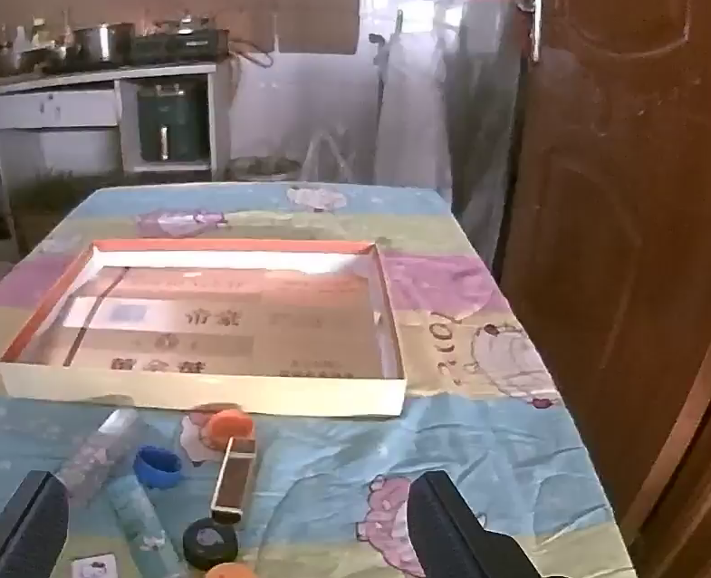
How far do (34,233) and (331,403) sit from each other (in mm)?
1980

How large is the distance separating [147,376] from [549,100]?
1028 millimetres

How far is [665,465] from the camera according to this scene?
63.1 centimetres

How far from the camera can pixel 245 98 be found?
2163 millimetres

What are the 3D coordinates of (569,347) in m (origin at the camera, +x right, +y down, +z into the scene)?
(0.398, 0.099, 0.976)

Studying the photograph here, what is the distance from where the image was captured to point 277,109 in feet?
7.249

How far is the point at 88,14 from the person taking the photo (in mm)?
1971

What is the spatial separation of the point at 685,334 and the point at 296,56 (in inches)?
76.39

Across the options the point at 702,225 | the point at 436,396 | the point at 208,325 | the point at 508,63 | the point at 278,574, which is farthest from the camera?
the point at 508,63

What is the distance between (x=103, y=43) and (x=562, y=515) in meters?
1.973

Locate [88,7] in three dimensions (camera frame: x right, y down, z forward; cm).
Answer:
(-106.1, -122.8, 195.9)

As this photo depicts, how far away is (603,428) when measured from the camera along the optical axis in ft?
2.620

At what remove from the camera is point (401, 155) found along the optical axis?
1.655 m

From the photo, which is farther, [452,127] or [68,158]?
[68,158]

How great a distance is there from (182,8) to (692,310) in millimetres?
2146

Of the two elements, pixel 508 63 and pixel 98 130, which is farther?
pixel 98 130

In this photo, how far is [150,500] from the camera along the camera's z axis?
298 millimetres

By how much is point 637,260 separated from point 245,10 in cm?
189.5

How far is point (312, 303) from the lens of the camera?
1.671ft

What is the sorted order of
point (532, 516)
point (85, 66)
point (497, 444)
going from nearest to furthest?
point (532, 516)
point (497, 444)
point (85, 66)

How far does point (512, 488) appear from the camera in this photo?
334mm

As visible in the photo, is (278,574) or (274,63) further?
(274,63)

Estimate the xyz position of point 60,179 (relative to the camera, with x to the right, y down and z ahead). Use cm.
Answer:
(-119.7, -47.5, 205.2)
